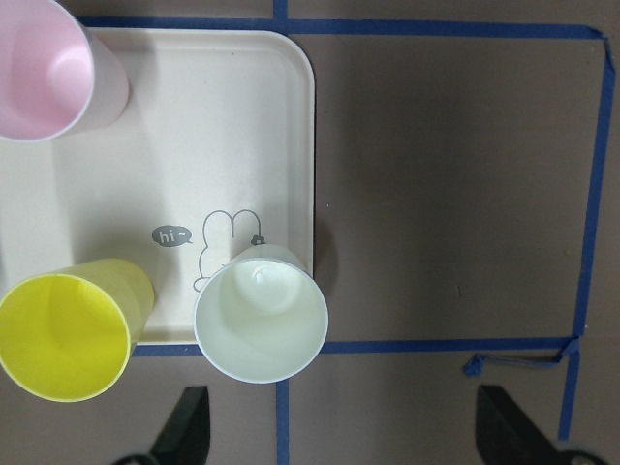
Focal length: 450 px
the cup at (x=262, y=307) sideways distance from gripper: left: 47 millimeters
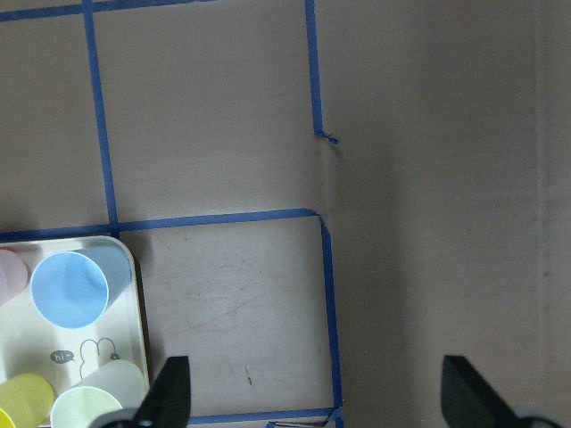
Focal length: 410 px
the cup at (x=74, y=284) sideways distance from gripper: left: 235 millimeters
